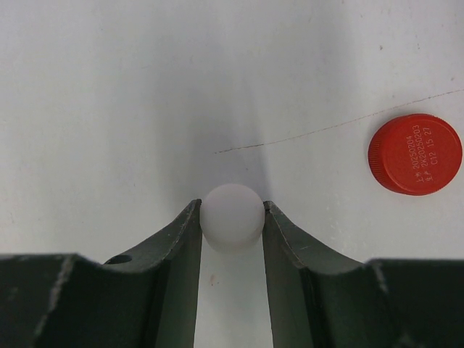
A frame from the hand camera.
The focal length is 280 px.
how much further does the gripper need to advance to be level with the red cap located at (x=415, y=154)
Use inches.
About 0.5 in along the axis.
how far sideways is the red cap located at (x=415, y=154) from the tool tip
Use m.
0.087 m right, approximately.
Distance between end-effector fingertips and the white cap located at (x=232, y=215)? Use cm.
I'd put it at 1.3 cm.
